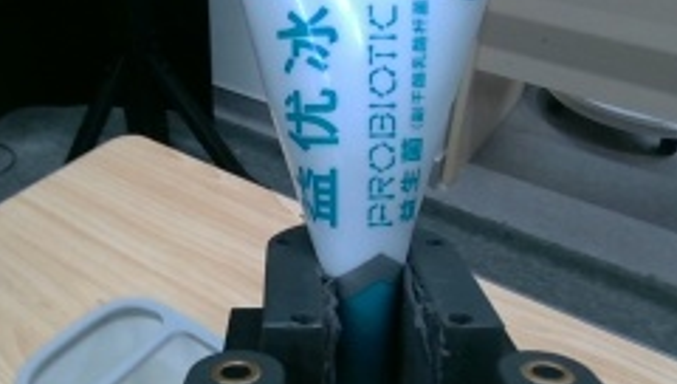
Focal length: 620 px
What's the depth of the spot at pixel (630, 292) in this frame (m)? 1.352 m
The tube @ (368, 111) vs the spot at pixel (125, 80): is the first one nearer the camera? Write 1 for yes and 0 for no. 1
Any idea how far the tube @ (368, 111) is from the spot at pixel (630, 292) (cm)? 143.8 cm
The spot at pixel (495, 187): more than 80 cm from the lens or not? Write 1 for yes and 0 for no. 1
